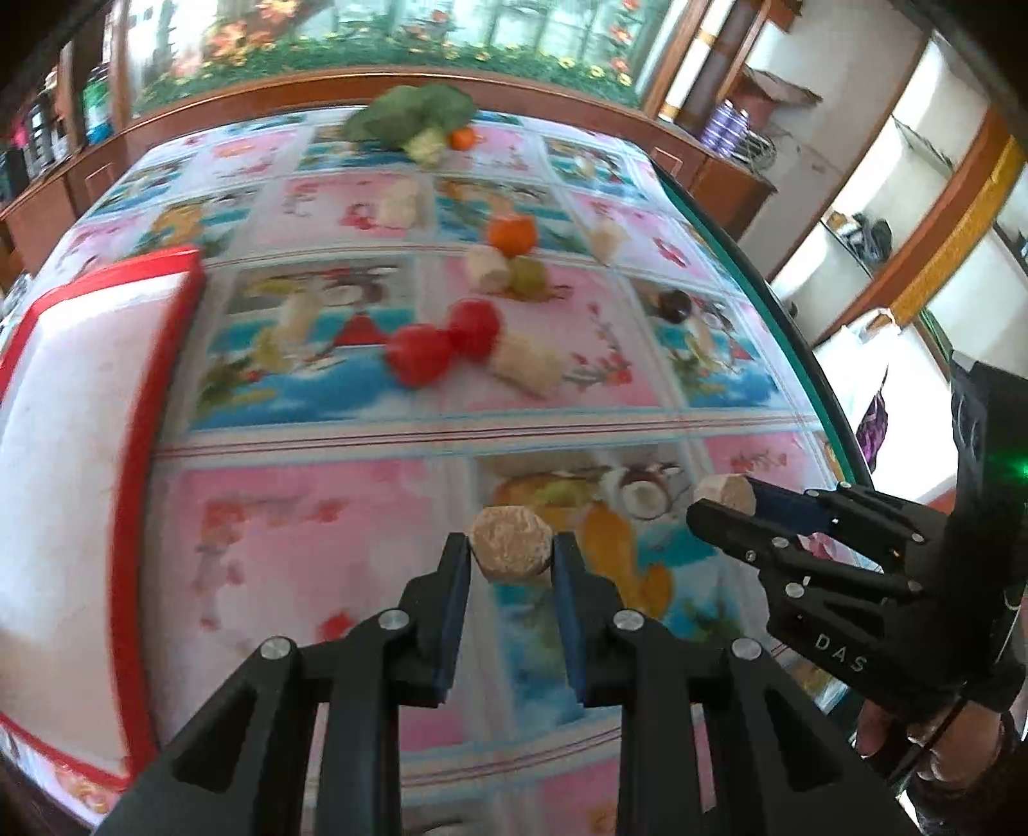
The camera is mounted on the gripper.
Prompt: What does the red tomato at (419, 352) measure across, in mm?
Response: around 31mm

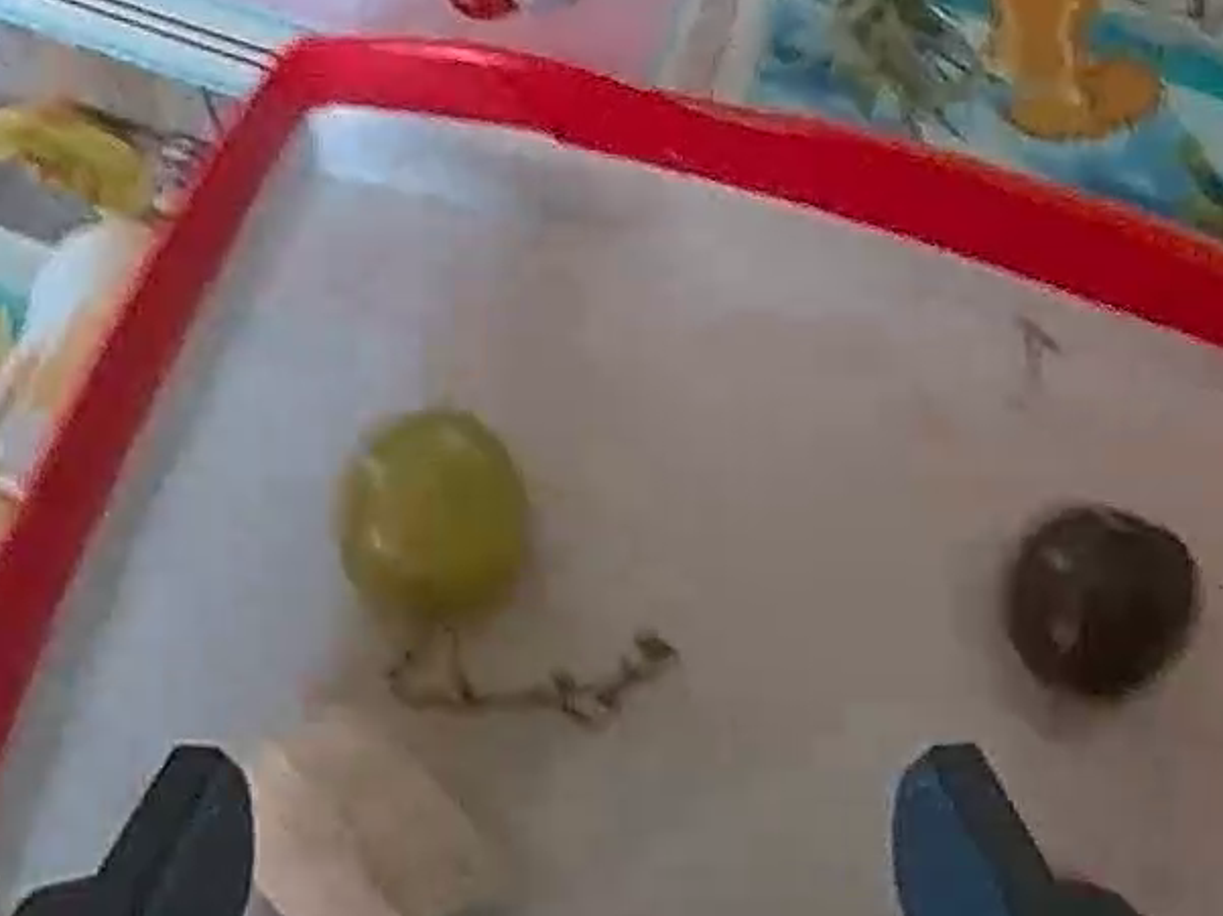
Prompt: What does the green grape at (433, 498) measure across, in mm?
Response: around 24mm

